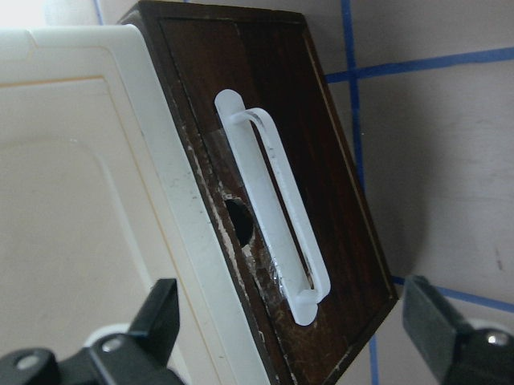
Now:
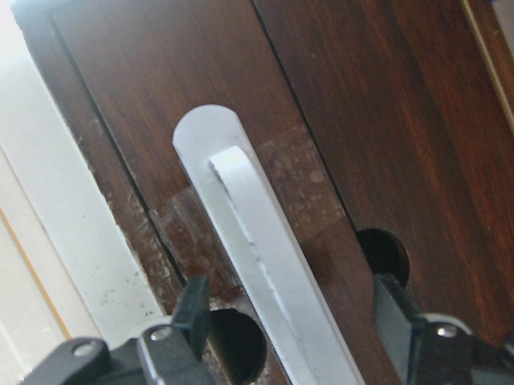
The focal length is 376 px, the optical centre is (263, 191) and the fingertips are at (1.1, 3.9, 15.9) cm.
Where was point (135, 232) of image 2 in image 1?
[196, 145]
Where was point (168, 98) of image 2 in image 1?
[210, 81]
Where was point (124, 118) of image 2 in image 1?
[191, 84]
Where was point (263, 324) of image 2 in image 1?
[254, 209]
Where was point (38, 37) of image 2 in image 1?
[152, 28]
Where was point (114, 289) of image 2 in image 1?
[177, 179]
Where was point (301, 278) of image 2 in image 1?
[289, 169]
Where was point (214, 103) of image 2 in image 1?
[231, 89]
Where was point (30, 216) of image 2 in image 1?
[135, 125]
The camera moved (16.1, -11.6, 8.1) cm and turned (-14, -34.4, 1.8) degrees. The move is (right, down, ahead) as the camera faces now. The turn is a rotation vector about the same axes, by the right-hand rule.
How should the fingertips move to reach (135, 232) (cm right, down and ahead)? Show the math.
Same point in image 1: (196, 145)
Lens distortion: small
Corrected for the turn = (196, 145) rotated by (14, 34.4, -1.8) degrees = (434, 34)
Parallax in x = 434 - 135 = 299 px
Pixels from centre = 434 - 263 = 171 px
Depth = (focal length · move right - pixels from centre · move ahead) / parallax = (376 · 16.1 - 171 · 8.1) / 299 = (6053.6 - 1385.1) / 299 = 4668.5 / 299 = 15.6 cm
Right of the camera = (x - centre x) · depth / focal length = (135 - 263) · 15.6 / 376 = -5.3 cm
Down from the camera = (y - centre y) · depth / focal length = (232 - 191) · 15.6 / 376 = 1.7 cm
From the fingertips = (right, down, depth) - fingertips = (-5.3, 1.7, 15.6) - (1.1, 3.9, 15.9) = (-6.4, -2.2, -0.3) cm
Between the fingers? no
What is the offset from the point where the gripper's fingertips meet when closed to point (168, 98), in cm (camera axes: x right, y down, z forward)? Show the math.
Same point in image 1: (210, 81)
Lens distortion: small
Corrected for the turn = (210, 81) rotated by (14, 34.4, -1.8) degrees = (453, -53)
Parallax in x = 453 - 168 = 285 px
Pixels from centre = 453 - 263 = 190 px
Depth = (focal length · move right - pixels from centre · move ahead) / parallax = (376 · 16.1 - 190 · 8.1) / 285 = (6053.6 - 1539) / 285 = 4514.6 / 285 = 15.8 cm
Right of the camera = (x - centre x) · depth / focal length = (168 - 263) · 15.8 / 376 = -4.0 cm
Down from the camera = (y - centre y) · depth / focal length = (98 - 191) · 15.8 / 376 = -3.9 cm
From the fingertips = (right, down, depth) - fingertips = (-4.0, -3.9, 15.8) - (1.1, 3.9, 15.9) = (-5.1, -7.8, -0.1) cm
Between the fingers? no
